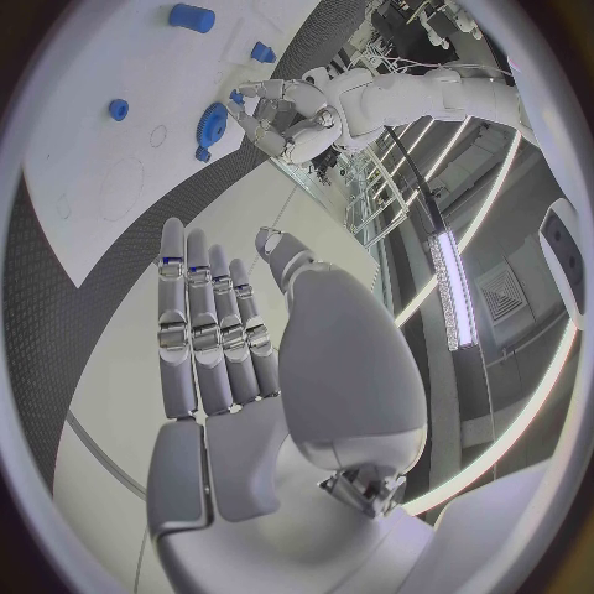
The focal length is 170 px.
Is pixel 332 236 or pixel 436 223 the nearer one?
pixel 436 223

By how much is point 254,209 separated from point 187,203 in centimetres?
69.1

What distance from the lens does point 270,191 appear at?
96.3cm

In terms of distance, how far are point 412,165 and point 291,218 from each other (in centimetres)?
72.1

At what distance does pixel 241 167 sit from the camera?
464mm

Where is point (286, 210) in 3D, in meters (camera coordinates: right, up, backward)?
(-0.030, 0.431, -1.003)

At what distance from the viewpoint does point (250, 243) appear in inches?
36.65

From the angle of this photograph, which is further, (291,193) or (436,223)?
(291,193)

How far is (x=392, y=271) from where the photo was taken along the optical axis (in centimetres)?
201.2

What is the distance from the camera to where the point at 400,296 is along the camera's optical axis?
1.827 meters

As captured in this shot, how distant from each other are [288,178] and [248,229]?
0.395m

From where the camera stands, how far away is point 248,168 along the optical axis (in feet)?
1.724

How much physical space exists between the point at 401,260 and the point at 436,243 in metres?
1.814

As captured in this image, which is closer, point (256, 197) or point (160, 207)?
point (160, 207)

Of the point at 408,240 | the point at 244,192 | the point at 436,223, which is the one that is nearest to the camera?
the point at 436,223

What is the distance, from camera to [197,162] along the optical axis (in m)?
0.230

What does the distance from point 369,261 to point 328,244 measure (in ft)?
1.226

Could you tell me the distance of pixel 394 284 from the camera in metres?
1.938

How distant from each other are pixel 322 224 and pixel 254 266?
1.676 feet

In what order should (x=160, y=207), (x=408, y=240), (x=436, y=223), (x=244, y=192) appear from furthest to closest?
(x=408, y=240) → (x=244, y=192) → (x=436, y=223) → (x=160, y=207)

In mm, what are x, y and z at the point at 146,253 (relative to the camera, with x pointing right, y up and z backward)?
(-268, 64, -237)

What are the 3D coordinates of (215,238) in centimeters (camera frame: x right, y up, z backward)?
(-41.9, 25.8, -85.4)

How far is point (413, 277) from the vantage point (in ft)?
5.818
